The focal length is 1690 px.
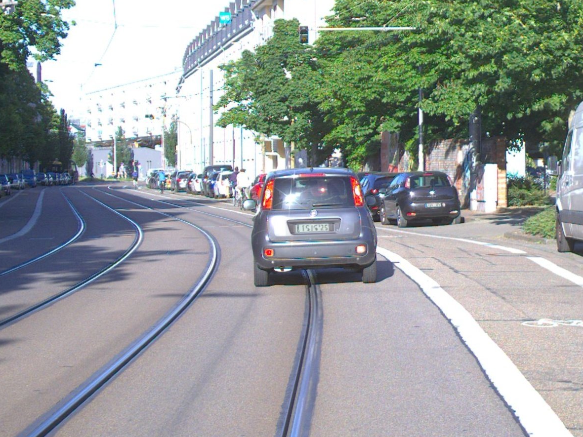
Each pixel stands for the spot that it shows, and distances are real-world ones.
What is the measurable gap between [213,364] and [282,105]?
59.5m

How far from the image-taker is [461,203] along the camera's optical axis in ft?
147

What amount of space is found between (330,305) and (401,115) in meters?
43.4

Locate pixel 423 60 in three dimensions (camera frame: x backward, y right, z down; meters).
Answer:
(-54.29, 4.24, -5.05)

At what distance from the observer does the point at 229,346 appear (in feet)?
47.9

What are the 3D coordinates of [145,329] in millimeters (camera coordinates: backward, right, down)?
(-16164, -1390, 1047)

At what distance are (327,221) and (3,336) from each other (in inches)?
245

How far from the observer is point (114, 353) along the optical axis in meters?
14.1

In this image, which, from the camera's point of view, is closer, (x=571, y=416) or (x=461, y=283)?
(x=571, y=416)

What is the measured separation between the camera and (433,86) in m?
53.8

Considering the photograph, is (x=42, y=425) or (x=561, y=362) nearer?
(x=42, y=425)

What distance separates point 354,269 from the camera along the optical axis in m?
21.6

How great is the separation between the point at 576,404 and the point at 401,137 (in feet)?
185

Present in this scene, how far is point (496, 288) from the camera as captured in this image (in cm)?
2041

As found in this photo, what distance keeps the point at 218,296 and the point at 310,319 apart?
3.21 meters

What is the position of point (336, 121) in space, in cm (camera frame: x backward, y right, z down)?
(-7622, 205, -435)

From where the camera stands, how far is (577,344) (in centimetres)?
1421

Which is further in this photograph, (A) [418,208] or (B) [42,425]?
(A) [418,208]

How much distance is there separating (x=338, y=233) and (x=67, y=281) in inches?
171

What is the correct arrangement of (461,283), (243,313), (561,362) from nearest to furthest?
1. (561,362)
2. (243,313)
3. (461,283)

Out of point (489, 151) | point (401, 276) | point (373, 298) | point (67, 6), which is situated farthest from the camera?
point (67, 6)

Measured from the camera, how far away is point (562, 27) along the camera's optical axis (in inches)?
1261

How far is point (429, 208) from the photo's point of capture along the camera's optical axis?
44756mm
